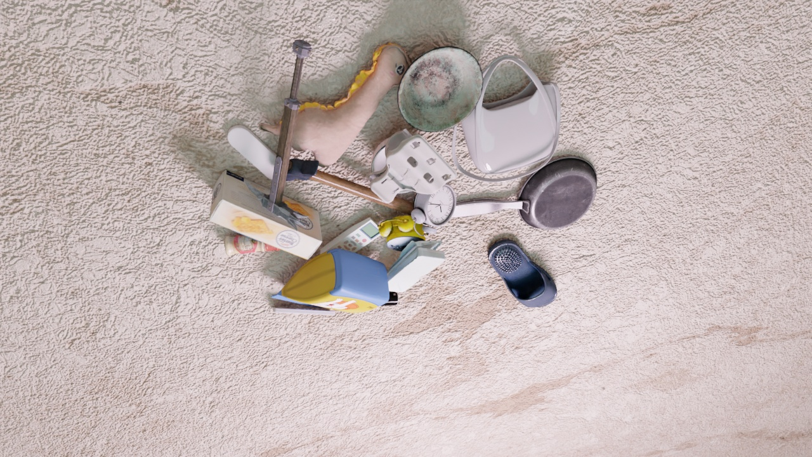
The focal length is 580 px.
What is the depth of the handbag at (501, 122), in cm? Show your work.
Edges: (505, 55), (505, 181)
Real span ≈ 23.4 cm
Span in the image = 181 - 55 = 126 px
Depth = focal length * real span / span in the image = 580 * 23.4 / 126 = 107.7 cm
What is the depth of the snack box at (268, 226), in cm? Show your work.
Edges: (212, 193), (322, 240)
Real span ≈ 22.7 cm
Span in the image = sqrt((322 - 212)^2 + (240 - 193)^2) = 120 px
Depth = focal length * real span / span in the image = 580 * 22.7 / 120 = 109.7 cm
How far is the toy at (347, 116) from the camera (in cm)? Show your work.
Edges: (392, 44), (306, 151)
Real span ≈ 24.1 cm
Span in the image = sqrt((392 - 306)^2 + (151 - 44)^2) = 137 px
Depth = focal length * real span / span in the image = 580 * 24.1 / 137 = 102.0 cm
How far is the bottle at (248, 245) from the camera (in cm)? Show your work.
Edges: (226, 254), (277, 248)
Real span ≈ 10.4 cm
Span in the image = sqrt((277 - 226)^2 + (254 - 248)^2) = 51 px
Depth = focal length * real span / span in the image = 580 * 10.4 / 51 = 118.3 cm
